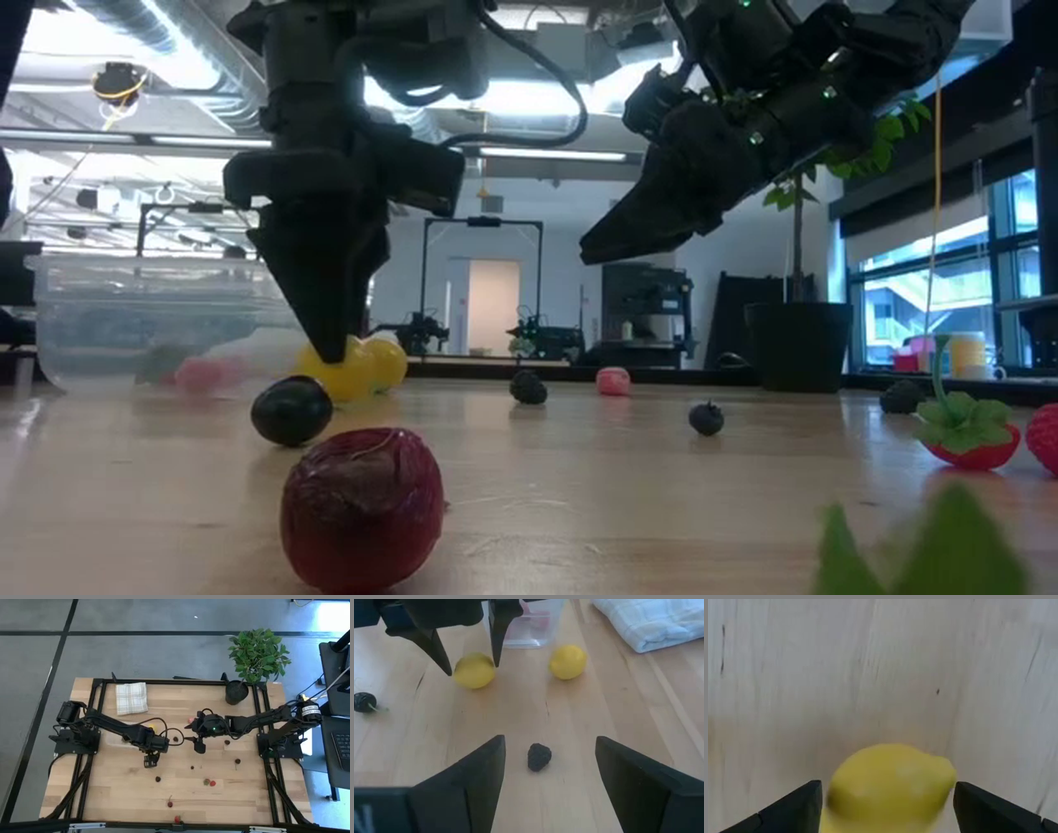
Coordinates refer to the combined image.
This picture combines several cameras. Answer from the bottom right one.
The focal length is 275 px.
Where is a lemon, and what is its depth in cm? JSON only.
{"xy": [890, 795], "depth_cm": 10.3}
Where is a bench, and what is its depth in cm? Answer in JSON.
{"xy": [837, 660], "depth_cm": 12.2}
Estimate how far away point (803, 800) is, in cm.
8.6
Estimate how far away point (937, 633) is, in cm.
11.9
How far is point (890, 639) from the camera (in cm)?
12.0
